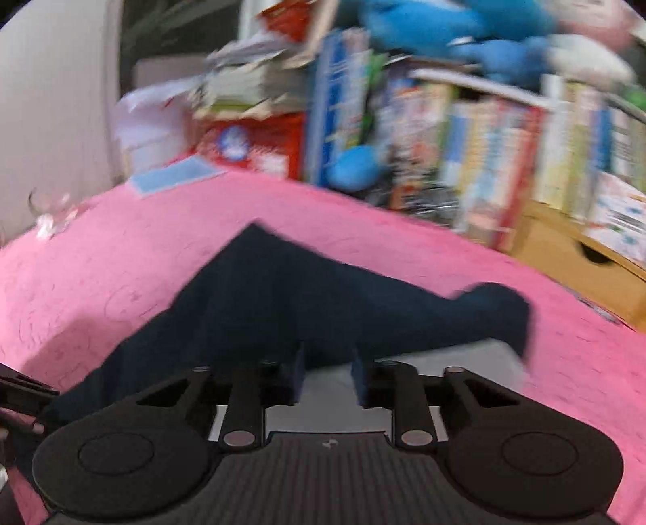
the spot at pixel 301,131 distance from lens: 18.0in
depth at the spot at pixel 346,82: 15.4in
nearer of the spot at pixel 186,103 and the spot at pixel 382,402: the spot at pixel 382,402
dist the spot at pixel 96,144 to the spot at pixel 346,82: 20.5in
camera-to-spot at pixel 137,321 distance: 8.8in
